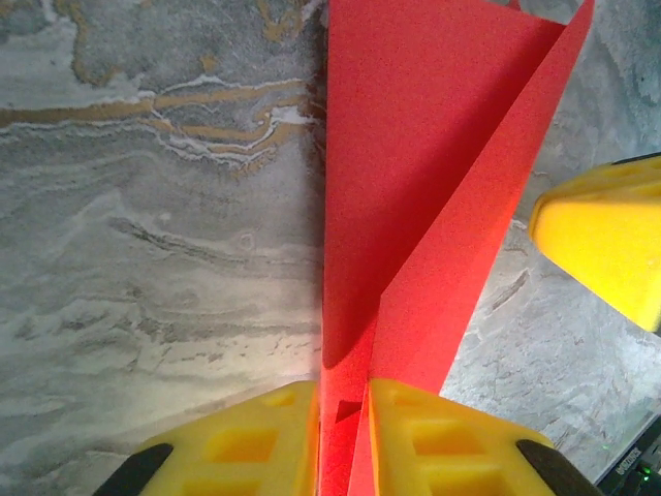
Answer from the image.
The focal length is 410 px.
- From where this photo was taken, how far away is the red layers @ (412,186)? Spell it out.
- eleven centimetres
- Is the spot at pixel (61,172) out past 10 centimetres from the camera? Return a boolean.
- false
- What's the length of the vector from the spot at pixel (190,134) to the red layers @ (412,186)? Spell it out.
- six centimetres
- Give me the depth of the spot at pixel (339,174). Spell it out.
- nine centimetres
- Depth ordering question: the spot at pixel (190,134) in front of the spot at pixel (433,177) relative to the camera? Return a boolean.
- true
